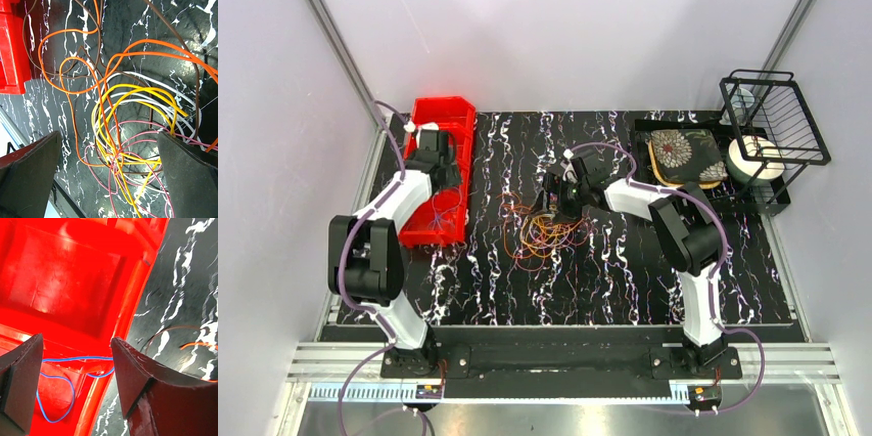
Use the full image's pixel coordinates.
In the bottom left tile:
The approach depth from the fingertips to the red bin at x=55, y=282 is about 100 mm.
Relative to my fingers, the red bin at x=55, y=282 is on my left.
